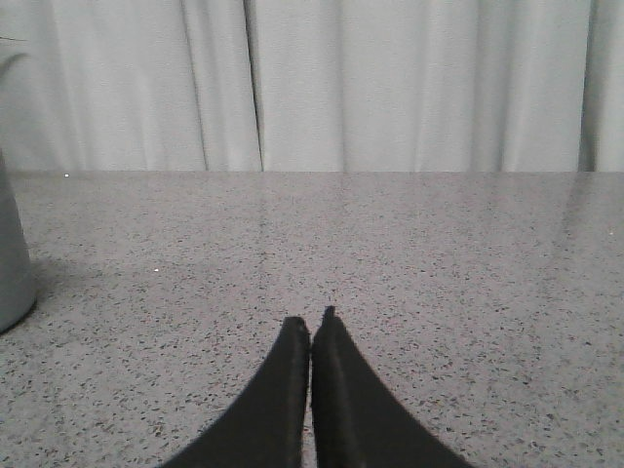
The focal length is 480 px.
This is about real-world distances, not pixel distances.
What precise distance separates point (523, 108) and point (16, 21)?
594 mm

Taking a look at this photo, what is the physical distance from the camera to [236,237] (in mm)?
419

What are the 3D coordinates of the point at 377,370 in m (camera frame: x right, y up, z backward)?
(0.034, -0.082, -0.255)

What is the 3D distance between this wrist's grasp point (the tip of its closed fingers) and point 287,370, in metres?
0.03

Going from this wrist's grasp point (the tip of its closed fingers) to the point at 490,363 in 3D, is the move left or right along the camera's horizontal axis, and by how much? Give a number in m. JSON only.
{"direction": "right", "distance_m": 0.096}

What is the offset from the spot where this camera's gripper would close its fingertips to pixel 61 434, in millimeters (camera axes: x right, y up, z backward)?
(-111, -65, -100)

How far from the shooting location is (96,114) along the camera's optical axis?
59.0 centimetres

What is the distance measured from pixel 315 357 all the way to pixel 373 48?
53.4 centimetres

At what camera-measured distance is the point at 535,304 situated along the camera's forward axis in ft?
1.04

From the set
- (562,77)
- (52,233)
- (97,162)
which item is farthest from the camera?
(97,162)

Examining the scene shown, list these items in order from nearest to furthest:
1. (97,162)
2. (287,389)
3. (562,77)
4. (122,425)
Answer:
(287,389)
(122,425)
(562,77)
(97,162)

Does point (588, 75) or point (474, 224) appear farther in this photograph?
point (588, 75)

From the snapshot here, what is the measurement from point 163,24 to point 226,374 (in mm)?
435

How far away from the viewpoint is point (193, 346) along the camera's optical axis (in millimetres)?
274

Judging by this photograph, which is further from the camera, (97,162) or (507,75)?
(97,162)

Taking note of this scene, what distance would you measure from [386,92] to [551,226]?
25.1 centimetres

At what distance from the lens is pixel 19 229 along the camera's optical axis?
29.2cm

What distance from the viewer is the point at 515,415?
22.5 cm

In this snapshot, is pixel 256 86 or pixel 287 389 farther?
pixel 256 86

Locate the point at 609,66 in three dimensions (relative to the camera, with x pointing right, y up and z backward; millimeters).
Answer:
(350, 174, -571)

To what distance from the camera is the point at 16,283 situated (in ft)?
0.94

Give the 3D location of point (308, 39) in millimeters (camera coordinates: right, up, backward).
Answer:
(-5, 199, -547)

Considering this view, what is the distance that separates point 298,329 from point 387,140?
52.4cm

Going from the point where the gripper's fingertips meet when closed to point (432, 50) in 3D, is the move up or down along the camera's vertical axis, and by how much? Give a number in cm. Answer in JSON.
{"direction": "up", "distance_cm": 21.7}

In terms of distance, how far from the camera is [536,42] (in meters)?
0.54

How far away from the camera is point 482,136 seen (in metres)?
0.60

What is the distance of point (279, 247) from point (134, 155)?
302 millimetres
